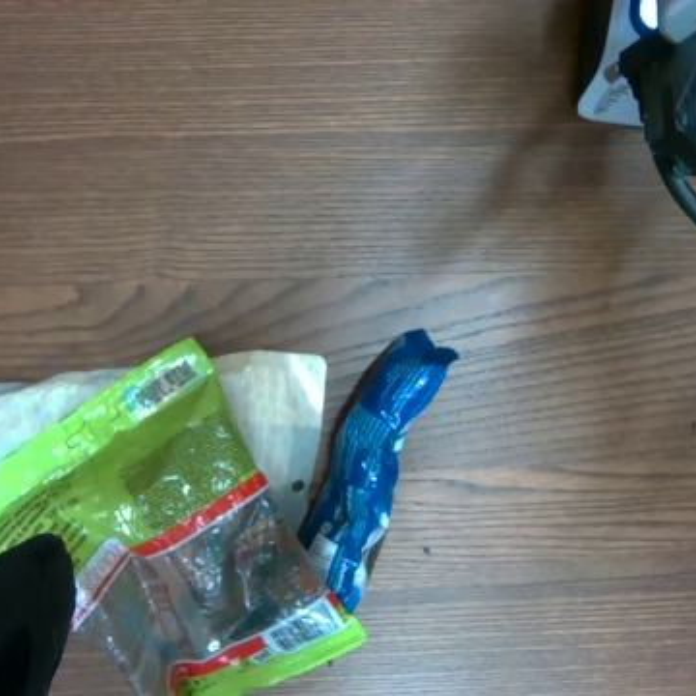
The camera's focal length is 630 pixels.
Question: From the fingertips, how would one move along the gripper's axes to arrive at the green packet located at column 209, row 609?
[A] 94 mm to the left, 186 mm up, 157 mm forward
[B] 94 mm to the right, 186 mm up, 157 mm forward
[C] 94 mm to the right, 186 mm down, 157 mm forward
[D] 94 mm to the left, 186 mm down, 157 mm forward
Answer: [D]

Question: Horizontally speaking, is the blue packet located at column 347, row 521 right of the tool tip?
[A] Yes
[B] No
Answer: [B]

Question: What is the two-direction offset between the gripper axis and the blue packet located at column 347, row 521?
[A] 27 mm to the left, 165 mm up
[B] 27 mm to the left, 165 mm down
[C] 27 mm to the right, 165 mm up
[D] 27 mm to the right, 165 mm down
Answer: [B]

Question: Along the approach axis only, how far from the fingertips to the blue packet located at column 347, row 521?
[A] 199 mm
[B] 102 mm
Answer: [A]

